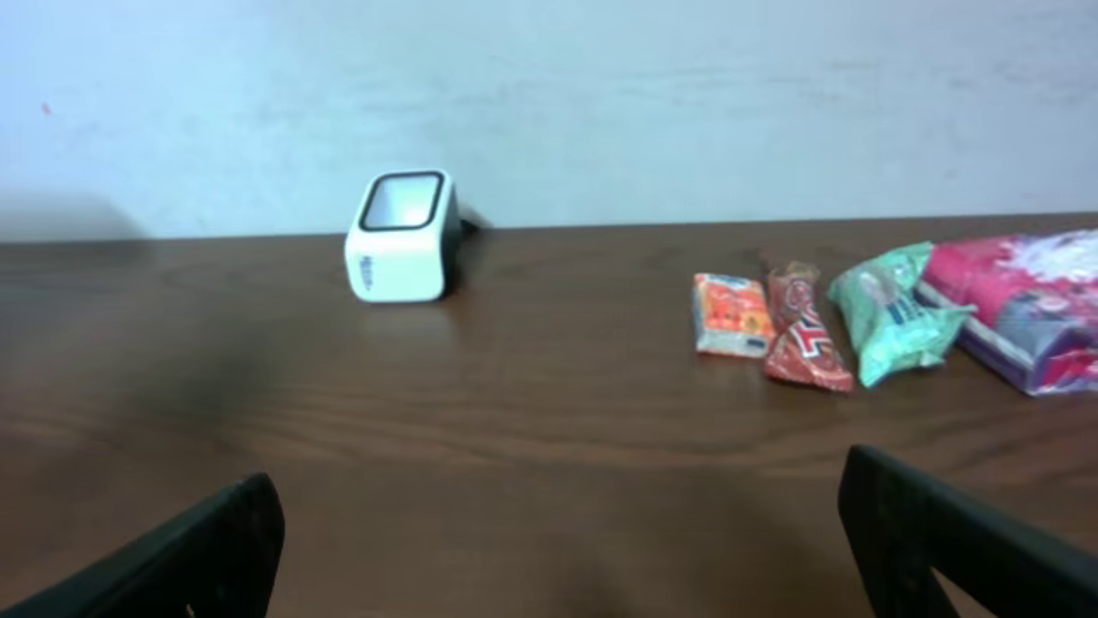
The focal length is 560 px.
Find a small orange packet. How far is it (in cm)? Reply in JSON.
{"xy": [733, 316], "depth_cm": 39.4}
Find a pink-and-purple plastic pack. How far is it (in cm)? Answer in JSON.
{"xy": [1030, 309], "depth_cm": 32.7}
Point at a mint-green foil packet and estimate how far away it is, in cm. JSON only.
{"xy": [894, 313], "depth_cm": 36.3}
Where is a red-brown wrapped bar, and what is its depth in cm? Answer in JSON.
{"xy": [802, 328], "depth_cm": 37.2}
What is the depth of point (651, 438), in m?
0.34
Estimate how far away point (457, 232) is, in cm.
56.8
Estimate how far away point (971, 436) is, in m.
0.32
